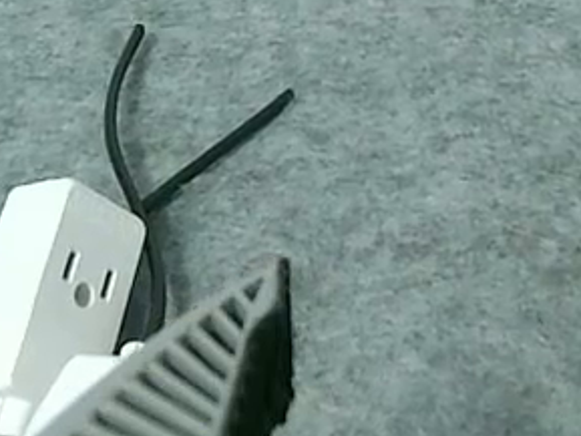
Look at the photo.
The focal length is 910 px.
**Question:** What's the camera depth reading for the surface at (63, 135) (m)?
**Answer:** About 0.284 meters.

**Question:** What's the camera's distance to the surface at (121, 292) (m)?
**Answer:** About 0.227 meters.

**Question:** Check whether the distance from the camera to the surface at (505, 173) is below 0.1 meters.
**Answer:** No.

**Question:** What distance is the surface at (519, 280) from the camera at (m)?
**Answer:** About 0.234 meters.

